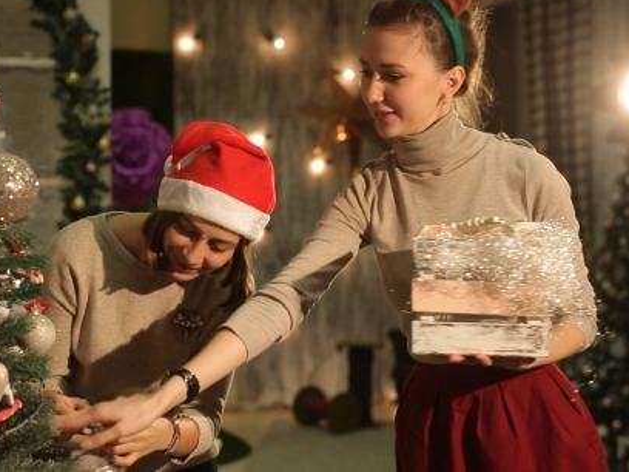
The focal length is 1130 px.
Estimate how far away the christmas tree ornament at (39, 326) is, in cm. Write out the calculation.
Edge pixels: (38, 300), (29, 350)
True size ≈ 6.6 cm
Size in the image = √((38 − 29)² + (350 − 300)²) = 51 px
Distance = focal length × true size ÷ size in the image = 1130 × 6.6 ÷ 51 = 146.2 cm
